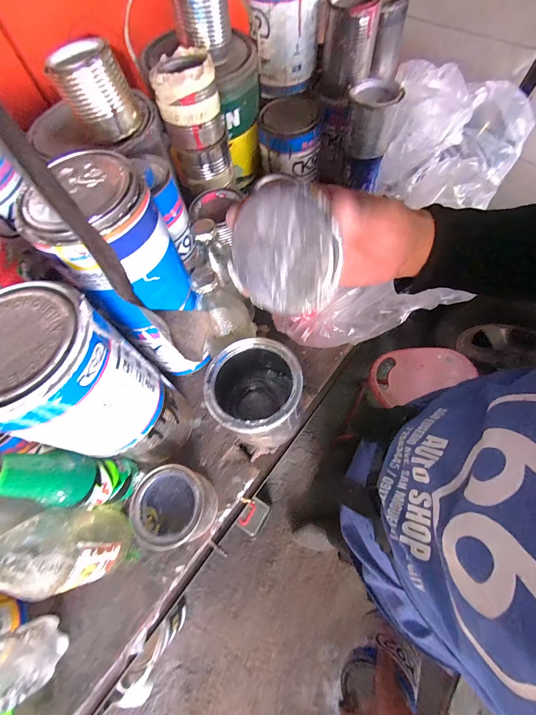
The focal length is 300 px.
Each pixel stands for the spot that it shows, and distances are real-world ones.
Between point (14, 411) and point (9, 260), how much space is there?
0.608 ft

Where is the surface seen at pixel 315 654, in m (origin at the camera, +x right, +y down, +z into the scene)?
(0.155, 0.982, 1.002)

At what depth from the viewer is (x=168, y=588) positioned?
0.34 metres

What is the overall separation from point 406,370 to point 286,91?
0.72 meters

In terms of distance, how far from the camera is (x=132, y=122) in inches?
14.41

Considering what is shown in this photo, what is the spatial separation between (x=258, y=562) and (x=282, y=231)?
1.25 metres

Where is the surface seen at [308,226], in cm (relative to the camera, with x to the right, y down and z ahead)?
(2.5, -8.0, 18.7)

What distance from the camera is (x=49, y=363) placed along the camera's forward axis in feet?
0.62

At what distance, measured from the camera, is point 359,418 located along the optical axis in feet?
4.24

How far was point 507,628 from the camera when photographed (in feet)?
0.52

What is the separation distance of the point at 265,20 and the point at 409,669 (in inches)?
38.31

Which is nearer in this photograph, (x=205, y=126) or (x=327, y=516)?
(x=205, y=126)

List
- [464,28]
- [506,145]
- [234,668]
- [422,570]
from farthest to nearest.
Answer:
1. [234,668]
2. [464,28]
3. [506,145]
4. [422,570]

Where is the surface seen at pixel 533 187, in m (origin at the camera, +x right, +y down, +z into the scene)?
(0.620, -0.397, 0.708)

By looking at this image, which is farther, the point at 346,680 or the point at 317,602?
the point at 317,602

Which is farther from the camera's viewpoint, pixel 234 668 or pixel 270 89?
pixel 234 668

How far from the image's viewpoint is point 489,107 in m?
0.52

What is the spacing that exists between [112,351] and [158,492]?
17.4 centimetres

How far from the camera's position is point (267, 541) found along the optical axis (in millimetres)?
1138

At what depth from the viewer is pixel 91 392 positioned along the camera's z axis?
213mm

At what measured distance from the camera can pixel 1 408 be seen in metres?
0.17

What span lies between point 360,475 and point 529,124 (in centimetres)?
65.4

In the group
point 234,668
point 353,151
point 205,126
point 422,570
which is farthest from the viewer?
point 234,668
